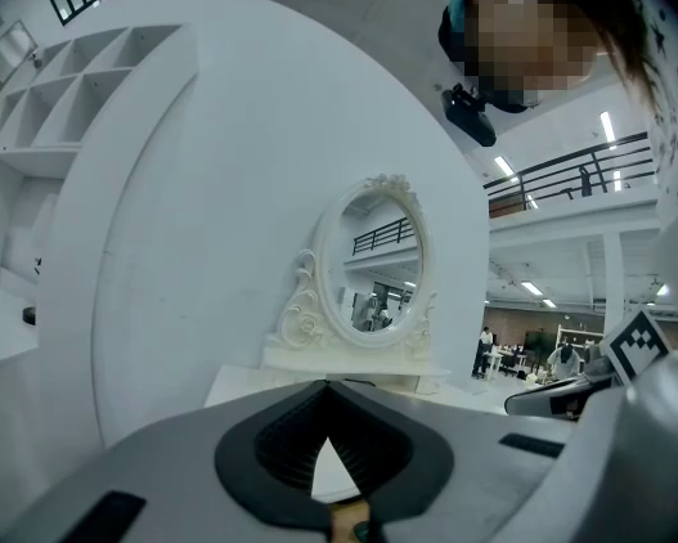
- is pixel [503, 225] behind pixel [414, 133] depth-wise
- Yep.
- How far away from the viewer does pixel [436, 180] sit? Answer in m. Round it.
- Approximately 1.0 m.
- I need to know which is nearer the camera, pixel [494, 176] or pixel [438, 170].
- Pixel [438, 170].
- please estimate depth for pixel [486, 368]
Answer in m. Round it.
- Approximately 4.5 m.
